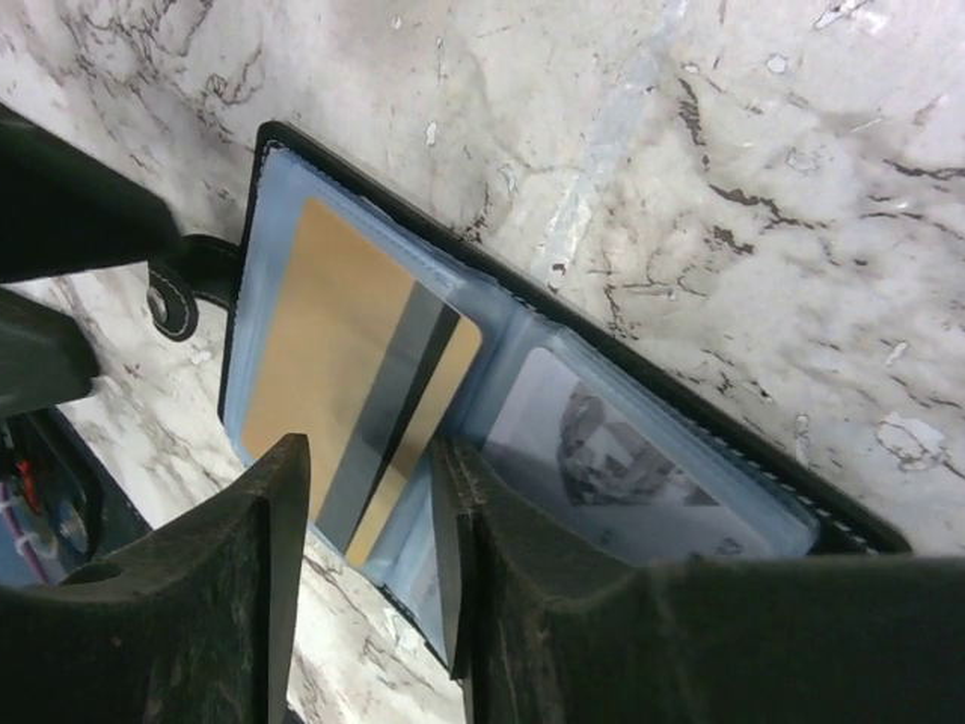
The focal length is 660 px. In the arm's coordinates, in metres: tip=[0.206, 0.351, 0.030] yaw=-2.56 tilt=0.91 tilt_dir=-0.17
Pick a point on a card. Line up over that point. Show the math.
Card: pixel (373, 346)
Spot straight below the gripper: (387, 440)
Offset right in the picture: about -0.004 m
Offset up in the picture: about 0.022 m
Picture right, in the arm's axes = (cos(yaw), sin(yaw)) = (cos(-2.56), sin(-2.56)) = (-0.836, -0.549)
Picture up, in the arm's axes = (-sin(yaw), cos(yaw)) = (0.549, -0.836)
Move = offset right * picture right + offset up * picture up = -0.004 * (-0.836, -0.549) + 0.022 * (0.549, -0.836) = (0.015, -0.016) m
Target = tip + move = (0.206, 0.351) + (0.015, -0.016) = (0.221, 0.335) m
Distance to move = sqrt(0.015^2 + (-0.016)^2) = 0.022 m
Already lined up (within 0.02 m)? 0.022 >= 0.02, so no
